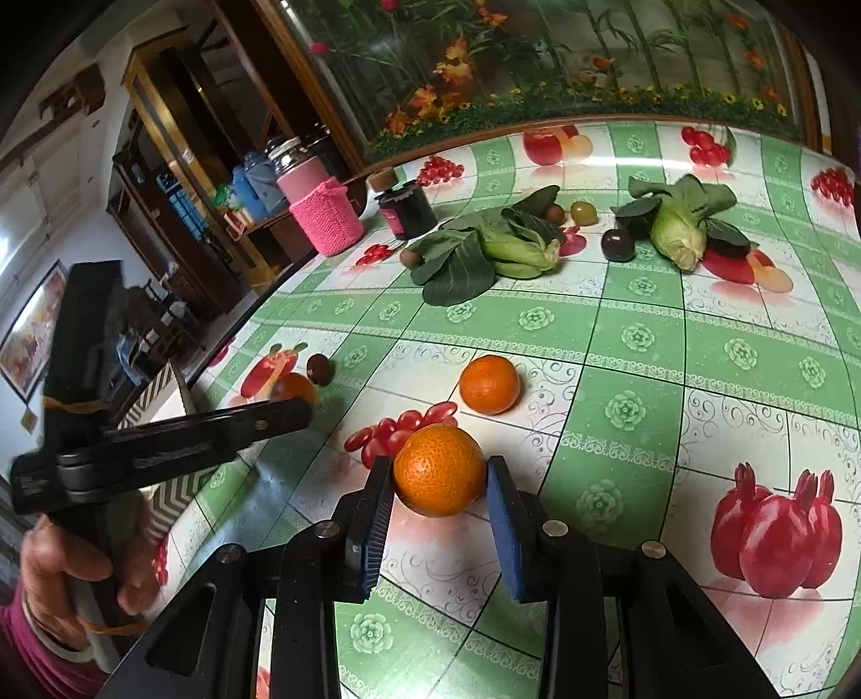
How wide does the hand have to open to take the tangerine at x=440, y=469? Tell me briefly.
About 3 centimetres.
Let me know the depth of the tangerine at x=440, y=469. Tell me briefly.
11 centimetres from the camera.
